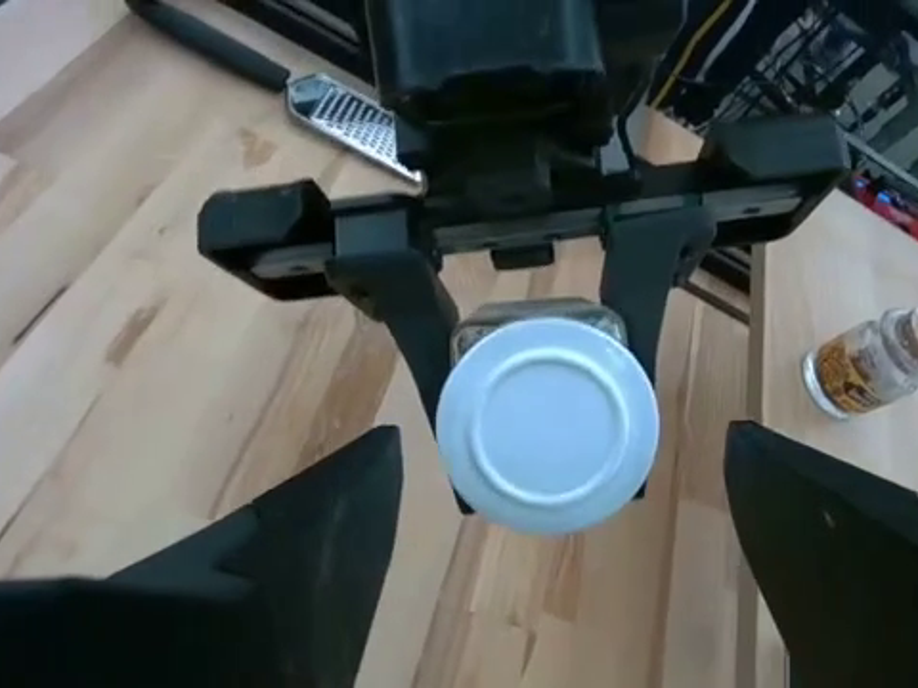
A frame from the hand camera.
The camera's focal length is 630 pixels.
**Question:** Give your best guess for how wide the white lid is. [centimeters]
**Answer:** around 4.4 centimetres

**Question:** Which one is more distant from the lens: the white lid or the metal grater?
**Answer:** the metal grater

